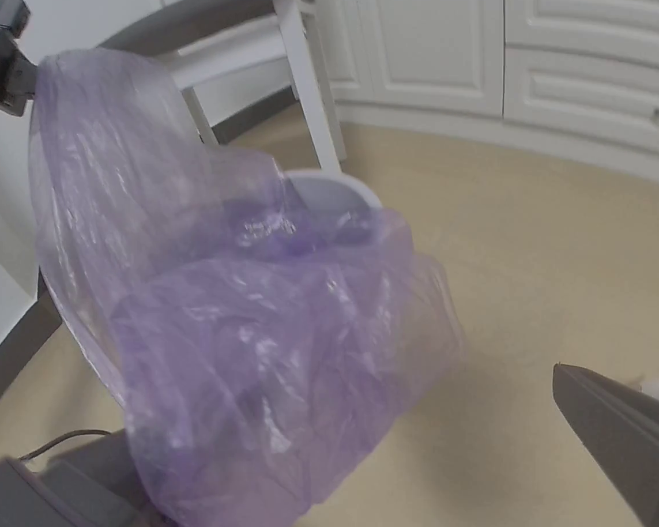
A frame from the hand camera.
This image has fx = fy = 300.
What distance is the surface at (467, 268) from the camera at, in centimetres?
44.7
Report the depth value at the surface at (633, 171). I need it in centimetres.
42.9
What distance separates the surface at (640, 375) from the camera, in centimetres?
23.9
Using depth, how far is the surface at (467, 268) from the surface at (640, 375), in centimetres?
30.1
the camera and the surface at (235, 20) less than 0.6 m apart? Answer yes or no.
Yes.
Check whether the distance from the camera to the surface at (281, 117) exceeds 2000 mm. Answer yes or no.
No.
